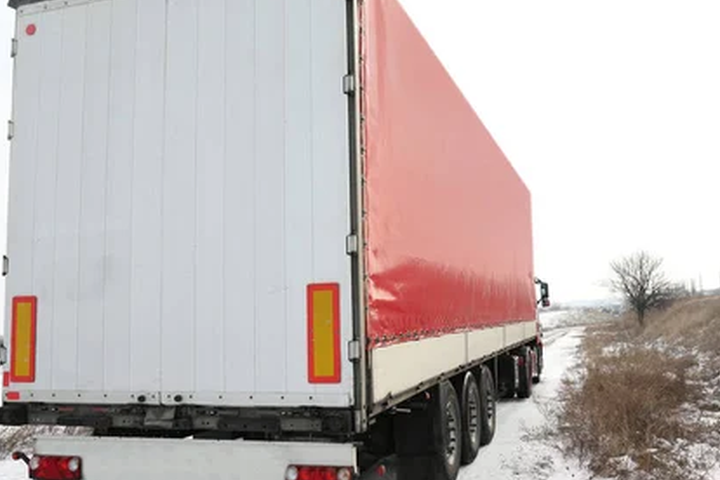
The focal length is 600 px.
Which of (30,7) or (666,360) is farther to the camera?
(666,360)

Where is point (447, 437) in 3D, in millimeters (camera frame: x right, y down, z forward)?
(878, 1953, 5818)

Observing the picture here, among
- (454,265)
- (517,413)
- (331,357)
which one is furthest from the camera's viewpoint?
(517,413)

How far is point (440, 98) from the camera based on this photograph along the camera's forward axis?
20.8 ft

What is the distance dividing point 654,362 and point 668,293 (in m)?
30.6

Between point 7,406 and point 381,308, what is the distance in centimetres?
291

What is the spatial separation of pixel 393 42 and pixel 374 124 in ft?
3.34

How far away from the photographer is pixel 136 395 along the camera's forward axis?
4.23 m

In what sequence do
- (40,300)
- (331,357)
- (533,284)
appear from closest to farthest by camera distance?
(331,357) → (40,300) → (533,284)

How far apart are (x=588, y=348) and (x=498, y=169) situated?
19690mm

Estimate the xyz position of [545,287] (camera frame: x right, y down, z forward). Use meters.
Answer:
(5.61, 1.44, 17.60)

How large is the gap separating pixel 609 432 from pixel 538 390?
295 inches

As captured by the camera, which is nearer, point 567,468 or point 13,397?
point 13,397

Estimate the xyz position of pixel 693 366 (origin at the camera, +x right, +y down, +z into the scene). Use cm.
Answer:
(873, 330, 1498)

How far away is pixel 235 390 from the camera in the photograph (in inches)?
157

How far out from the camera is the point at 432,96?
6009 millimetres

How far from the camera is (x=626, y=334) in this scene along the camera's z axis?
3487cm

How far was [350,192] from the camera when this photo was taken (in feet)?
12.8

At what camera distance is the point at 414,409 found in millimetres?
5400

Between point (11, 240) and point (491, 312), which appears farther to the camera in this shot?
point (491, 312)

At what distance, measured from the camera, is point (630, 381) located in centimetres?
1064

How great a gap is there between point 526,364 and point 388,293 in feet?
31.3

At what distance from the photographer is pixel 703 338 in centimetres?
1978
